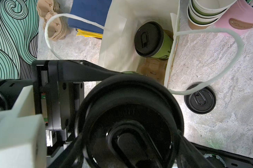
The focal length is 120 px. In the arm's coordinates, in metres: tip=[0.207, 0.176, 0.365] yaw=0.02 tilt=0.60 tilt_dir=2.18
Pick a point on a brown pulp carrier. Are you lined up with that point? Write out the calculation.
Brown pulp carrier: at (152, 67)
Where the gripper would land, going straight down: (127, 140)
Error right in the picture ≈ -0.029 m (measured parallel to the ground, though from here the point appears right of the landing spot)
Error up in the picture ≈ 0.078 m
Picture right, in the arm's axes = (cos(yaw), sin(yaw)) = (cos(0.02), sin(0.02)) = (1.000, 0.020)
Picture up, in the arm's axes = (-sin(yaw), cos(yaw)) = (-0.020, 1.000)
Move = error right * picture right + error up * picture up = -0.029 * (1.000, 0.020) + 0.078 * (-0.020, 1.000) = (-0.031, 0.077) m
New position = tip + move = (0.207, 0.176) + (-0.031, 0.077) = (0.176, 0.253) m
Distance to move = sqrt((-0.031)^2 + 0.077^2) = 0.083 m
Lined up (within 0.02 m)? 0.083 >= 0.02, so no
